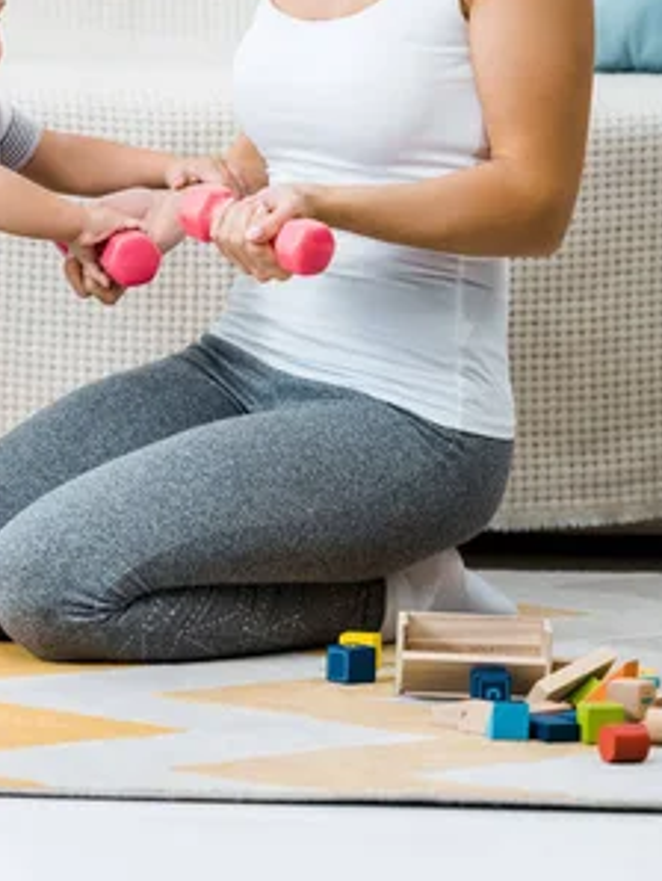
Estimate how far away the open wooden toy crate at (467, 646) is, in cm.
345.4
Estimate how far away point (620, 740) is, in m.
3.19
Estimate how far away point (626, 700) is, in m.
3.29
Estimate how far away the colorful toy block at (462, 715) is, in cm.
330.6
